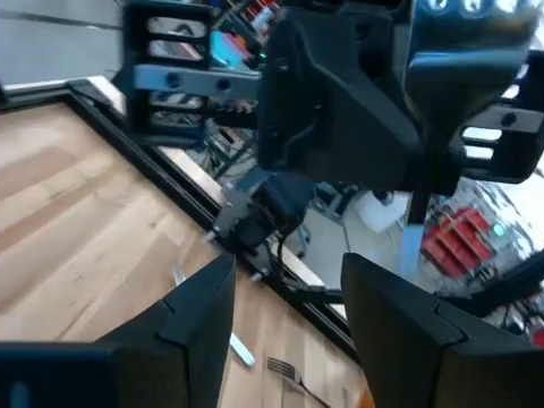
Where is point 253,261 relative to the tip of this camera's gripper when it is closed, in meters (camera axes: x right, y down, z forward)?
(-0.039, 0.078, 0.519)

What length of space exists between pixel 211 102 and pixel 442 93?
0.353 feet

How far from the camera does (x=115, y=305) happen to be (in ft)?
1.249

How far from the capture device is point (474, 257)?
5.308m

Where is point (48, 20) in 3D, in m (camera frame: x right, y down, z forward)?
(-1.668, -1.365, 2.669)

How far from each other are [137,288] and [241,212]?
0.290 metres

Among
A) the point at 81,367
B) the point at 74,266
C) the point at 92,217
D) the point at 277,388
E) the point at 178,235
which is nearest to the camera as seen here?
the point at 81,367

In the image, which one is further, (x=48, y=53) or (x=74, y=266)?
(x=48, y=53)

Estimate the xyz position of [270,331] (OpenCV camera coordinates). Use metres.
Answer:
(-0.003, 0.195, 0.560)

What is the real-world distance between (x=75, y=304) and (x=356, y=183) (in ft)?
1.103

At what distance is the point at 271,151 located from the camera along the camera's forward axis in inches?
5.76

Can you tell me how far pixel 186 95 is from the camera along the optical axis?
0.162 m

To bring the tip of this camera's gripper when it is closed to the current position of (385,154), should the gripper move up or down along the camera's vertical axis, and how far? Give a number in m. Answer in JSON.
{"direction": "up", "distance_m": 0.033}

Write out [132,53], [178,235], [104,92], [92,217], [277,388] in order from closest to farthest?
[132,53] → [92,217] → [277,388] → [178,235] → [104,92]

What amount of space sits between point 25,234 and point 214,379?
36.4cm

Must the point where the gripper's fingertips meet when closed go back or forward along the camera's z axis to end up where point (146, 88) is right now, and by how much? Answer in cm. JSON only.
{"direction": "forward", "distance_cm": 4.3}

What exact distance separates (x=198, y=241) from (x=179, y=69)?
1.491 feet

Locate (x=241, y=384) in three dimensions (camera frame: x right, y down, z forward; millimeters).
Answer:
(-36, 218, 439)

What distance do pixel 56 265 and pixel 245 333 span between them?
264 millimetres

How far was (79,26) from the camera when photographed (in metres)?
3.015

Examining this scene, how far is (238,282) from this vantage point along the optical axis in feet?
1.927

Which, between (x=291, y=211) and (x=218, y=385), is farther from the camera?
(x=291, y=211)

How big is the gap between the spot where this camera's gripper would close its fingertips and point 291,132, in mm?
59

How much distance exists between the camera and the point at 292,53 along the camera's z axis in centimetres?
13.3

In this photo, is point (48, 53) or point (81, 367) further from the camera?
point (48, 53)

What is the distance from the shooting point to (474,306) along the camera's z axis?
0.633 metres

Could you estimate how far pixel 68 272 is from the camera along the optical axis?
36.4cm
